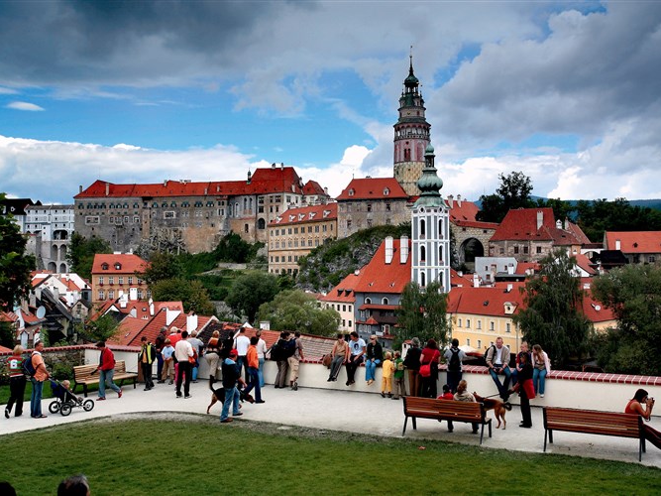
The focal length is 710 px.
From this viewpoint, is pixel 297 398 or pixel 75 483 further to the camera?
pixel 297 398

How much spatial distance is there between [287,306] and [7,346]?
27.4m

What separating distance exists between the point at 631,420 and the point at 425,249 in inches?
2388

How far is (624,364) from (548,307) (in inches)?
298

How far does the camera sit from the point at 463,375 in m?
12.4

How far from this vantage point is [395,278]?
70.1 m

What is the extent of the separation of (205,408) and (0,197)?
18.9 feet

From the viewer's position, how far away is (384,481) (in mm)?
7877

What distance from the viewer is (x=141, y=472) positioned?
841 centimetres

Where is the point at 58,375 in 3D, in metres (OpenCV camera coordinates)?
(-5.87, 2.75, 15.52)

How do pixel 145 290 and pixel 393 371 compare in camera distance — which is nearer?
pixel 393 371

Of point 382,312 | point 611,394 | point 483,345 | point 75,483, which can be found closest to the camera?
point 75,483

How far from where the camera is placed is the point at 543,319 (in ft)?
137

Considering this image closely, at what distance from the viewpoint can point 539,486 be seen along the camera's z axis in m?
7.58

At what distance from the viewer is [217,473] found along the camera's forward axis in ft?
27.2

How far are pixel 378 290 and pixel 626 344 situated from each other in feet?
114

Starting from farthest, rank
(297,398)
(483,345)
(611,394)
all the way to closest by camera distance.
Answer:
(483,345) > (297,398) > (611,394)

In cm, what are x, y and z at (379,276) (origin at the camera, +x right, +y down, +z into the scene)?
(484, 282, 7120)

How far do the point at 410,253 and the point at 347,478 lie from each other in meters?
64.8

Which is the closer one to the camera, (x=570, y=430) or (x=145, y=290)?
(x=570, y=430)

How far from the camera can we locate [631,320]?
3759 cm

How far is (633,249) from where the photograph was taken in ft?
261

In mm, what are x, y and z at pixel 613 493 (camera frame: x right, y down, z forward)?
(2923, 2530, 7341)
